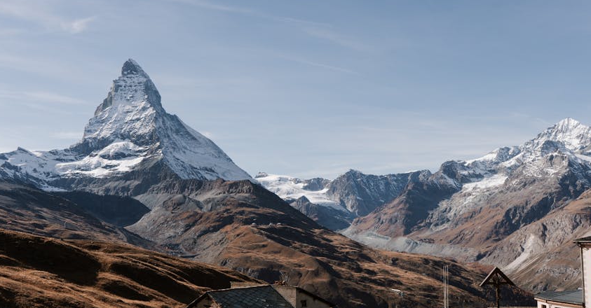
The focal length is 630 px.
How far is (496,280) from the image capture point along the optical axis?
49637 millimetres

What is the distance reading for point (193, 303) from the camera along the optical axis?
214ft

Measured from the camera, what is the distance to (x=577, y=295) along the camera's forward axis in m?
74.4

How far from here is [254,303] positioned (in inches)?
2553

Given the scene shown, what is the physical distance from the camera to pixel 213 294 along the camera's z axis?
63.6m

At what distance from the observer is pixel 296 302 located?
2643 inches

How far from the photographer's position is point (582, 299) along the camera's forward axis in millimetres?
71359

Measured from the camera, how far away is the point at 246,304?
6397cm
